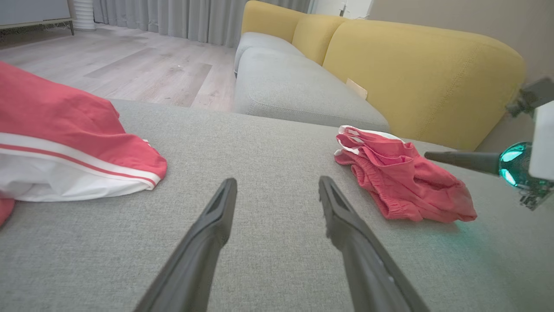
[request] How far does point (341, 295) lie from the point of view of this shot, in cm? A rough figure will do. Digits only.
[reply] 19
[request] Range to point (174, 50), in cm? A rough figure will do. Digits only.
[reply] 241
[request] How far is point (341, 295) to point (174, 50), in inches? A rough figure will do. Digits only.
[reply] 115
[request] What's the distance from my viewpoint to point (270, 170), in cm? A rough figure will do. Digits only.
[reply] 30
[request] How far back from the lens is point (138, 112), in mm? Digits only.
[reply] 364
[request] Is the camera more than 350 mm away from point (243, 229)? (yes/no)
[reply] No.
